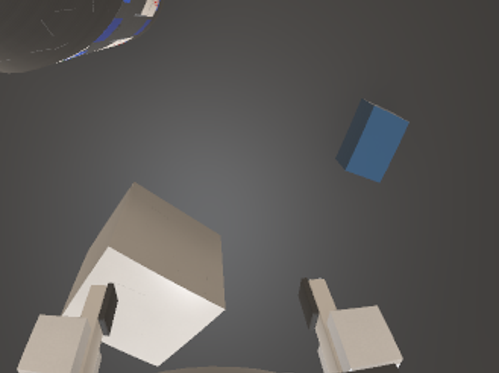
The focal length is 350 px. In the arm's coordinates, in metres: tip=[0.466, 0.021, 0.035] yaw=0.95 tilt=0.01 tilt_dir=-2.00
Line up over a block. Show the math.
Block: at (153, 276)
Going straight down, the gripper lands at: (206, 189)
Gap right in the image ≈ -0.023 m
Gap up in the image ≈ -0.010 m
Image right, in the arm's axes = (cos(yaw), sin(yaw)) = (cos(0.95), sin(0.95)) = (0.582, 0.813)
Image up, in the arm's axes = (-sin(yaw), cos(yaw)) = (-0.813, 0.582)
Move = gap right × image right + gap up × image up = -0.023 × (0.582, 0.813) + (-0.010) × (-0.813, 0.582) = (-0.005, -0.025) m
Target = tip + move = (0.466, 0.021) + (-0.005, -0.025) = (0.461, -0.004) m
Length of the move = √((-0.005)² + (-0.025)²) = 0.025 m
Lined up already (within 0.02 m)? 0.025 ≥ 0.02, so no
